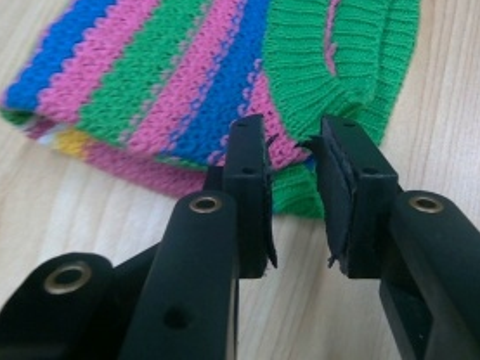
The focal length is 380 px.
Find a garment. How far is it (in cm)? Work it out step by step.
Location: (207, 35)
Edge pixels: (43, 34), (400, 85)
Apparent size = √((400 - 43)² + (85 - 34)²) = 361 px
Physical size ≈ 13.5 cm
Distance = focal length · physical size / apparent size = 380 · 13.5 / 361 = 14.2 cm
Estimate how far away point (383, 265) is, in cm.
7.8
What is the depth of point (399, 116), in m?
0.135
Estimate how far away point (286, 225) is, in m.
0.125
